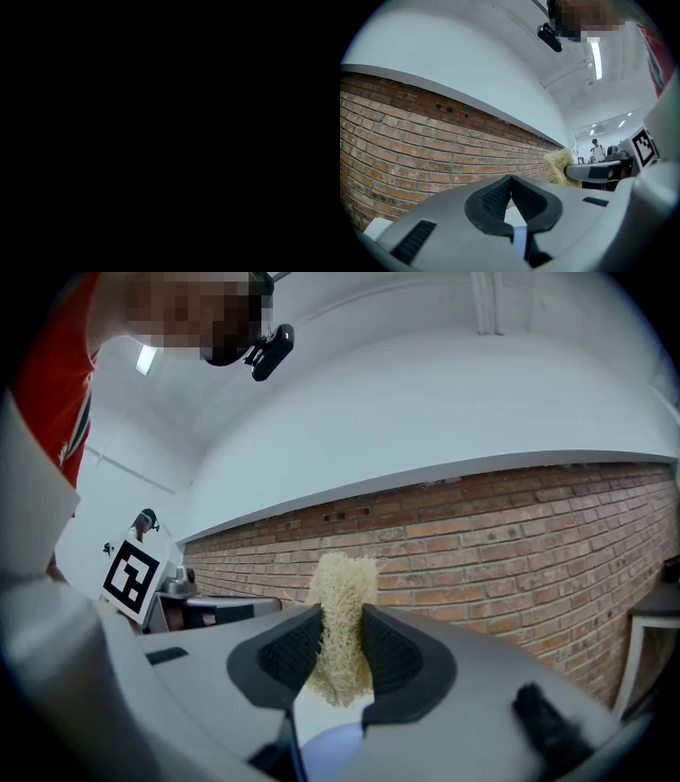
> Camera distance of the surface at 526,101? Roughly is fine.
87 cm
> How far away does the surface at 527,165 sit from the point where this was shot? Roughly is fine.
84 cm
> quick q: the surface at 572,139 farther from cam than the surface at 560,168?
yes
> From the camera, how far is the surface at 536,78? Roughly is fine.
161 cm
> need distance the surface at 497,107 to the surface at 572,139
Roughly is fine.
311 cm
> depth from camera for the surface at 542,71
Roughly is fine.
171 cm
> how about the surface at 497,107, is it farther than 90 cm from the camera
no
